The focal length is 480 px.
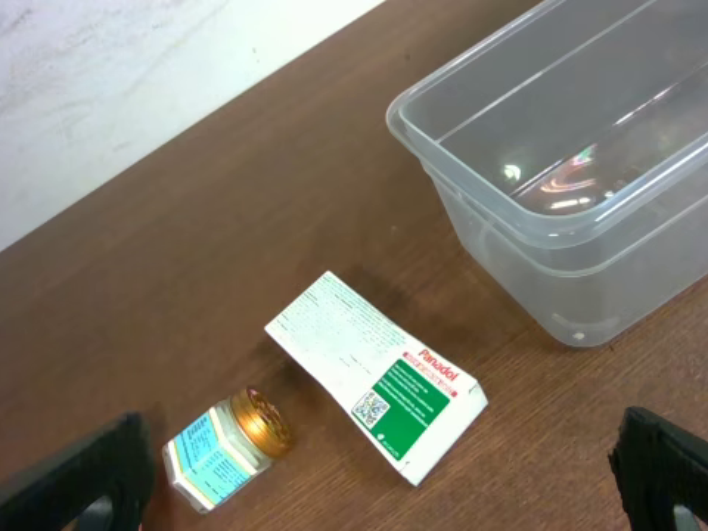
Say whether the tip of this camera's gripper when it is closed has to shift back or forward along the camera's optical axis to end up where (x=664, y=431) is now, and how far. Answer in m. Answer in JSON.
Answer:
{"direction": "back", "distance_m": 0.018}

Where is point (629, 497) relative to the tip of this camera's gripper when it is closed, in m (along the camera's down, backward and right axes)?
(0.011, 0.008, 0.047)

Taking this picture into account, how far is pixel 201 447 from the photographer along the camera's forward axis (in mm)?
229

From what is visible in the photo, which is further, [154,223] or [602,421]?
[154,223]

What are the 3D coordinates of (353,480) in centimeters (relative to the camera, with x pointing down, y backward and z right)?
(10.3, -22.9, 0.0)

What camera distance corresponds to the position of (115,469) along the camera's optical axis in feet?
0.28

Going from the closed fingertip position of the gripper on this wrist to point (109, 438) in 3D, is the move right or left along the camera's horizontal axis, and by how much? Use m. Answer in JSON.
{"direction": "left", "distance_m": 0.048}

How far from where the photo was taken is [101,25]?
0.51m

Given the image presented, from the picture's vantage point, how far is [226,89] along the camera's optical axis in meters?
0.58

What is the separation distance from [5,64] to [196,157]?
195 mm

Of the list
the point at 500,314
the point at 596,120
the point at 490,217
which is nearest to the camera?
the point at 490,217

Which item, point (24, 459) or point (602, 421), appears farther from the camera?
point (24, 459)

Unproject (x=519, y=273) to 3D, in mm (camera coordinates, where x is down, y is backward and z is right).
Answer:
(4, -221, 79)

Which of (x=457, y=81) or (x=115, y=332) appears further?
(x=115, y=332)

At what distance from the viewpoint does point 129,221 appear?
0.50 metres

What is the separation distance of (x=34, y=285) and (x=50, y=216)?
129 mm

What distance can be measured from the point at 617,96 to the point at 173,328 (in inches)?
13.60

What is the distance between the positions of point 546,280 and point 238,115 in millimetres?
457

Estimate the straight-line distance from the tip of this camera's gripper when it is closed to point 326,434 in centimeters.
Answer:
16.6

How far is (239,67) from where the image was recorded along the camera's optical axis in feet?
1.89

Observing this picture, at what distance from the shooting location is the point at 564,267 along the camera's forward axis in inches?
7.05

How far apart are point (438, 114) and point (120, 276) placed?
325mm

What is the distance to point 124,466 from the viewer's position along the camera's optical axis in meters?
0.09

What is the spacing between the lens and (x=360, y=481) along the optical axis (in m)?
0.23

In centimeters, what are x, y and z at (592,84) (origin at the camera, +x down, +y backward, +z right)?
(-11.2, -28.5, 14.8)

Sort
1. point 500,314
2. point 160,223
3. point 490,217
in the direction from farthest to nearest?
1. point 160,223
2. point 500,314
3. point 490,217

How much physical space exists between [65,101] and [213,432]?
1.511 ft
